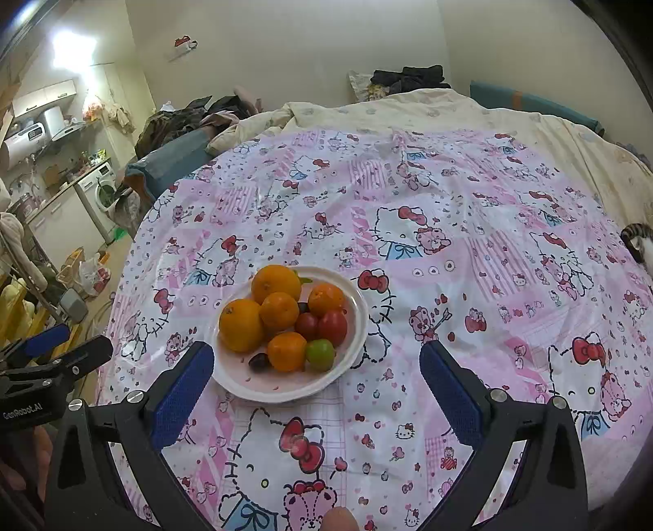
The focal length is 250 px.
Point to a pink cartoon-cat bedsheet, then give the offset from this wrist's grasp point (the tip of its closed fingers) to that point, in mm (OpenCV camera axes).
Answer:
(469, 254), offset (204, -60, 164)

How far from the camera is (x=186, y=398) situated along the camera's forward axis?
0.262 feet

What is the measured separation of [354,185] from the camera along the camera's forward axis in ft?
1.580

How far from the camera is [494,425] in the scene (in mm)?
48

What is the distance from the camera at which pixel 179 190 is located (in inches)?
20.90

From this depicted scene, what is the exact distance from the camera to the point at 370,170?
51.6cm

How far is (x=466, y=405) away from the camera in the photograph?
0.063 meters

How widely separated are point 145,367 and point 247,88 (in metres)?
1.578

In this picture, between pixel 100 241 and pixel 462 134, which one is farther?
pixel 100 241

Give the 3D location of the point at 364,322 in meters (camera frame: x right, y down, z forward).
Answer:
(0.050, 0.054, 0.259)

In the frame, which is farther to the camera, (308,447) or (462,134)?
(462,134)

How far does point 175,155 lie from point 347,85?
1.232 metres

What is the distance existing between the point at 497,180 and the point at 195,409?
26.36 inches

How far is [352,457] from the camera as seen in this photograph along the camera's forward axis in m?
0.172

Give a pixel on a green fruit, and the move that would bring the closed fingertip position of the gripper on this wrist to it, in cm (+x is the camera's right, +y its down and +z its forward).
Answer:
[320, 354], offset (0.3, 4.5, 10.9)

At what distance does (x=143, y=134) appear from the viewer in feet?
2.337

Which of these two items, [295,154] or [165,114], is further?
[165,114]

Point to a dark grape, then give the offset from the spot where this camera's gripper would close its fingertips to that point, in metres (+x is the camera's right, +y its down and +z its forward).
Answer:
(257, 362), offset (-0.068, 0.066, 0.139)

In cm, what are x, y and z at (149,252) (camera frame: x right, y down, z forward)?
(-37.2, -4.3, 47.1)

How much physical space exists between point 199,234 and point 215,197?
0.122 metres
